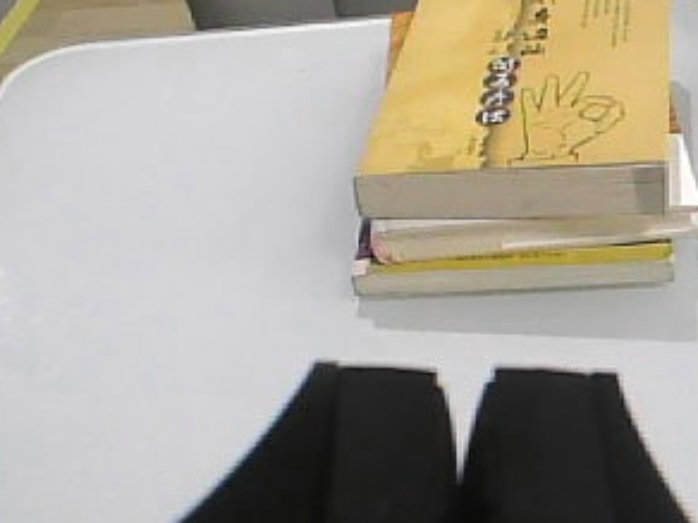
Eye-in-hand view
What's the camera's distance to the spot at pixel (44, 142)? Depth: 28.9 inches.
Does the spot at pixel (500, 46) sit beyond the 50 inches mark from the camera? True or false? False
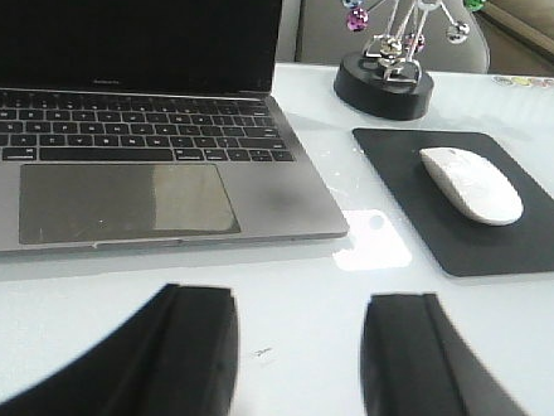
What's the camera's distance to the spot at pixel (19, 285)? Depth: 14.3 inches.
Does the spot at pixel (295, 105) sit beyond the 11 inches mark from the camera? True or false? True
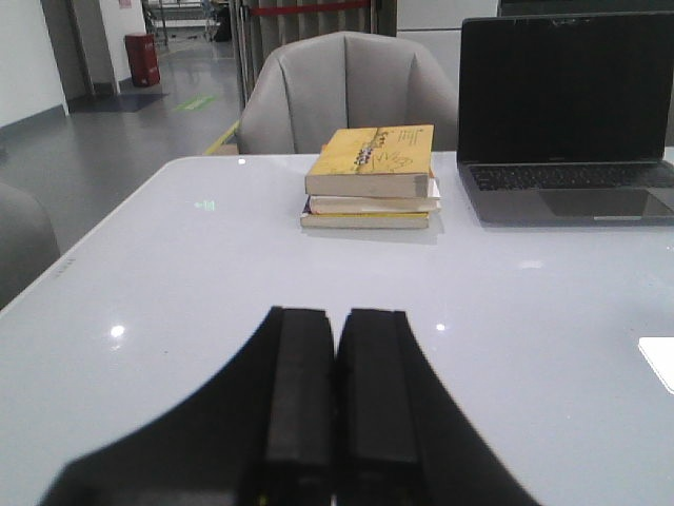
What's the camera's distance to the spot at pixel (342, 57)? Depth: 44.3 inches.
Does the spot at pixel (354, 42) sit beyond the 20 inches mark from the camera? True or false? True
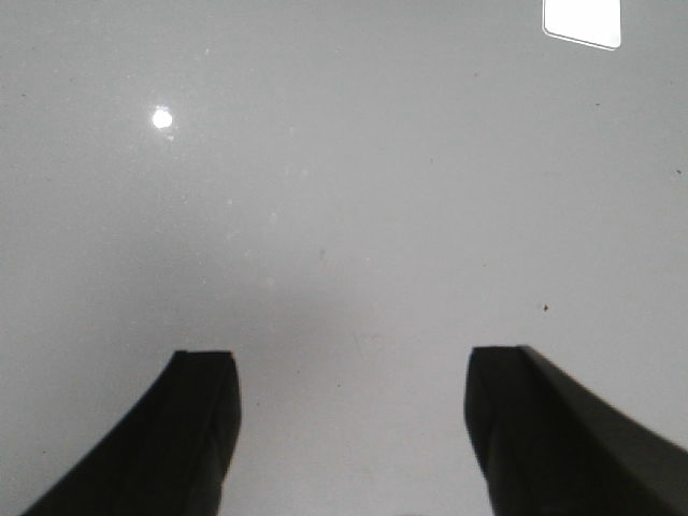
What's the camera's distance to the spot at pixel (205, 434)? Depth: 3.4 inches.
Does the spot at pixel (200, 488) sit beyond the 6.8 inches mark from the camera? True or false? False
